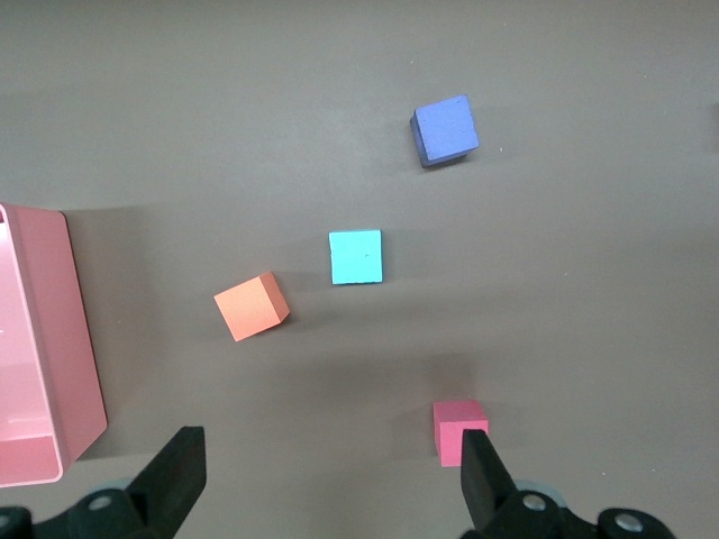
<question>Looking at this frame, how far are the fingertips from the blue block at (443, 126)? [cm]</question>
<answer>39.7 cm</answer>
